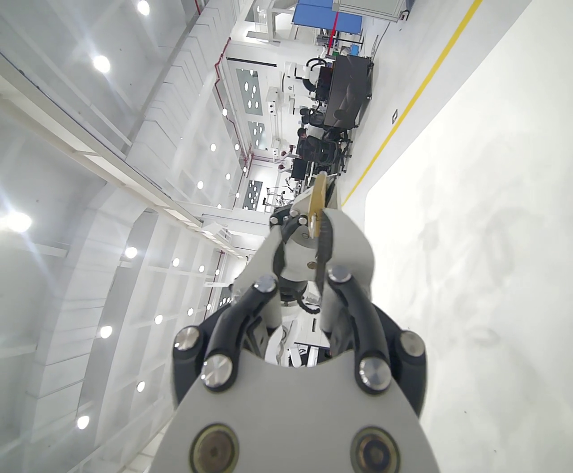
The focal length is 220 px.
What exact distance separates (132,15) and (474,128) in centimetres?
589.8

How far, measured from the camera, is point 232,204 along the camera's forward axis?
7075 millimetres

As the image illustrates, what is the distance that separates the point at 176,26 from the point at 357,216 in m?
5.937

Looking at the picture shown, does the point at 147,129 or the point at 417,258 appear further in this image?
the point at 147,129

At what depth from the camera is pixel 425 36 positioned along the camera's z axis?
70.85 inches

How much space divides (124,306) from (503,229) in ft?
15.679

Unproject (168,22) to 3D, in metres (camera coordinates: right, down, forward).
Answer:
(-2.689, -4.421, 4.353)

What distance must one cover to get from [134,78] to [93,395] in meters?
5.605

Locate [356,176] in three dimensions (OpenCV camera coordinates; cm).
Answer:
(114.1, -78.6, 363.9)

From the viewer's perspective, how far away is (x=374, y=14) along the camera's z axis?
2.304 m

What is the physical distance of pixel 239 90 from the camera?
6.833m

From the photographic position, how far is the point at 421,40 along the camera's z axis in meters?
1.864

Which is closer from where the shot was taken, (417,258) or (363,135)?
(417,258)

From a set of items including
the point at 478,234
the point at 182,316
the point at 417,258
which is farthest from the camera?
the point at 182,316

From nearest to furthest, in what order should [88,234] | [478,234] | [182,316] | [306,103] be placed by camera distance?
[478,234] < [88,234] < [306,103] < [182,316]

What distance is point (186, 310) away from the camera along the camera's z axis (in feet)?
17.879

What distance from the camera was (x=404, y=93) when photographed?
7.026 ft

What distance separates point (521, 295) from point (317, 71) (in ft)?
14.629

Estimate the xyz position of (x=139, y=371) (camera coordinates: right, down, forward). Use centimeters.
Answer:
(-297.1, 295.0, 390.4)

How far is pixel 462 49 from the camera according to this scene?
50.49 inches

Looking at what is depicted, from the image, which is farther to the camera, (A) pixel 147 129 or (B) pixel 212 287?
(B) pixel 212 287

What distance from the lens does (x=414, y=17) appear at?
2080mm

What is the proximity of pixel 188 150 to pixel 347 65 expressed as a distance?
3.884 metres
